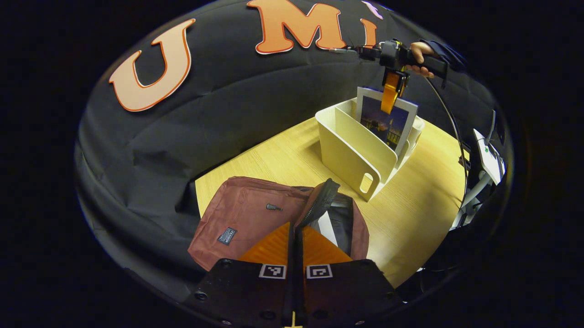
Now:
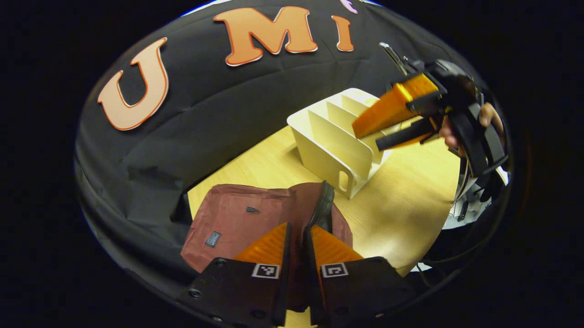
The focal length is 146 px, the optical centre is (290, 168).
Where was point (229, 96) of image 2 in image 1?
[253, 84]
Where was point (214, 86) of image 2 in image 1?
[239, 72]
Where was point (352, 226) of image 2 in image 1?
[370, 228]
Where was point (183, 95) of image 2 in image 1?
[205, 78]
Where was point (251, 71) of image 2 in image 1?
[279, 62]
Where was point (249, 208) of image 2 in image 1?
[269, 205]
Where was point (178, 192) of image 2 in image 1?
[185, 181]
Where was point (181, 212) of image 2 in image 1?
[187, 202]
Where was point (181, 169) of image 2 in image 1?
[192, 157]
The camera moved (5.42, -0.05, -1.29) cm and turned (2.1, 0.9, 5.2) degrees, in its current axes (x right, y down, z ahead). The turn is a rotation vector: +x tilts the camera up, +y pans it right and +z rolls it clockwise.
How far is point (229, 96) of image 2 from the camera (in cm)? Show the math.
Match in image 1: (253, 84)
Lens distortion: too large to triangulate
Depth by eye ≈ 38.9 cm
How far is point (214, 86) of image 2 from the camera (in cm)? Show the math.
Match in image 1: (239, 72)
Lens distortion: too large to triangulate
Depth by eye ≈ 32.9 cm
